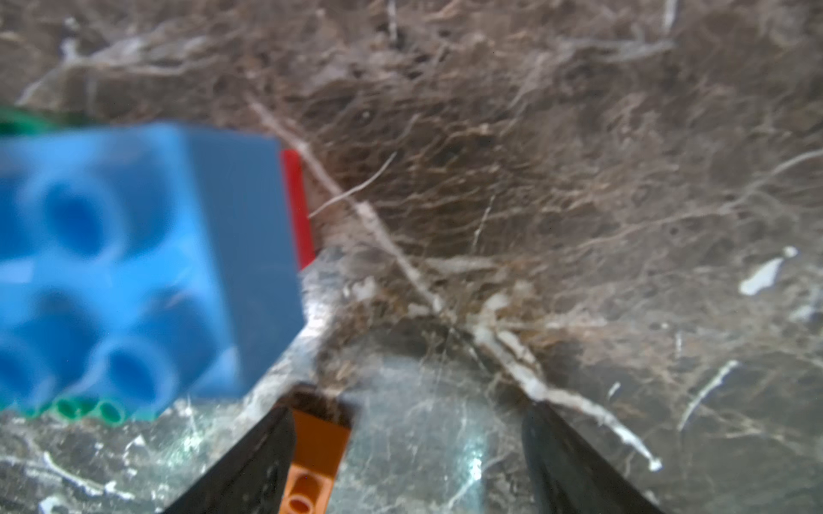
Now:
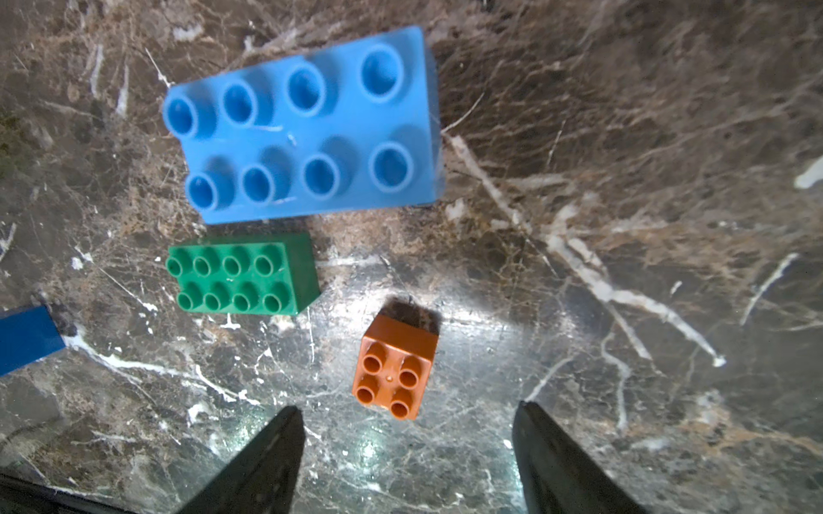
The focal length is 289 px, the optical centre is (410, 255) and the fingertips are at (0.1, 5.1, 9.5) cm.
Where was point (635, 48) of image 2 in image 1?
[576, 118]
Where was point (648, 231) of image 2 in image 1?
[586, 328]
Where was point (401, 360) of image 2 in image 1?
[293, 480]
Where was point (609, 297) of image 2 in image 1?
[543, 396]
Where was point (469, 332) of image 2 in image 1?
[386, 426]
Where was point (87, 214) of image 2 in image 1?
out of view
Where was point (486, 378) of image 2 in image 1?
[407, 475]
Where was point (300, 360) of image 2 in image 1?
[181, 450]
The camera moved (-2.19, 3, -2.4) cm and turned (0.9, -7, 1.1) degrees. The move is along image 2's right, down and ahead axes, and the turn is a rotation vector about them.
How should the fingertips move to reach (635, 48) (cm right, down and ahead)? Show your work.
Match in image 1: (576, 118)
Lens distortion: small, but non-square pixels can throw off triangulation
Depth ≈ 9.3 cm
Right of the camera ≈ 7.3 cm
Down from the camera ≈ -6.3 cm
Offset = (right, down, depth) - fingertips = (7.3, -6.3, 9.3) - (0.1, 5.1, 9.5) = (7.2, -11.4, -0.2) cm
If I closed now, would that point be between the fingertips? no
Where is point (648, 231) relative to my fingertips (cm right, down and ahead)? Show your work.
Match in image 1: (586, 328)
Lens distortion: small
With the camera's turn undone = (586, 328) rotated by (-0.9, 7, -1.1) degrees = (641, 336)
Shift in y = 336 - 231 = 105 px
Pixels from centre = 336 - 255 = 81 px
Depth = (focal length · move down - pixels from centre · move ahead) / shift = (289 · 3 - 81 · (-2.4)) / 105 = (867 - (-194.4)) / 105 = 1061.4 / 105 = 10.1 cm
Right of the camera = (x - centre x) · depth / focal length = (648 - 410) · 10.1 / 289 = 8.3 cm
Down from the camera = (y - centre y) · depth / focal length = (231 - 255) · 10.1 / 289 = -0.8 cm
Offset = (right, down, depth) - fingertips = (8.3, -0.8, 10.1) - (0.1, 5.1, 9.5) = (8.2, -5.9, 0.6) cm
If I closed now, would that point be between the fingertips? no
